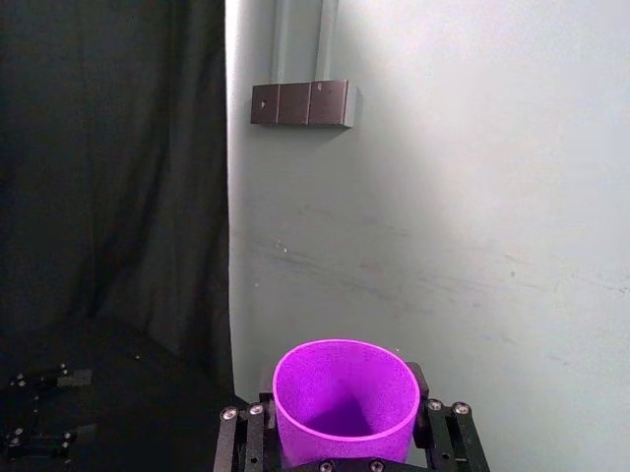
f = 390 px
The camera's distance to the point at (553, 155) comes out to 592 millimetres.
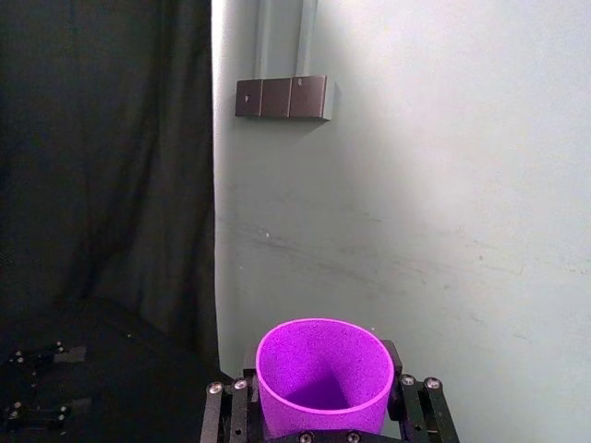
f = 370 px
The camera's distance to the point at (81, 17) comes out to 749 millimetres.
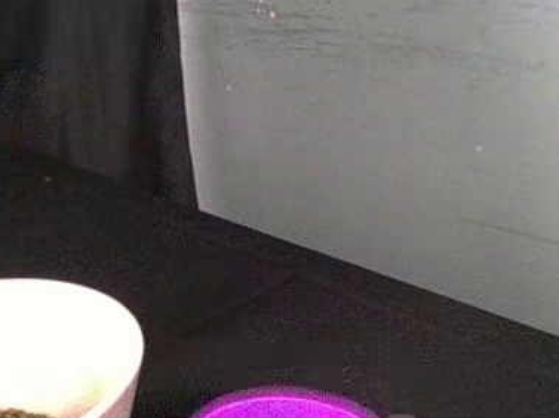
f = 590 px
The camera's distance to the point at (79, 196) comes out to 627 millimetres.
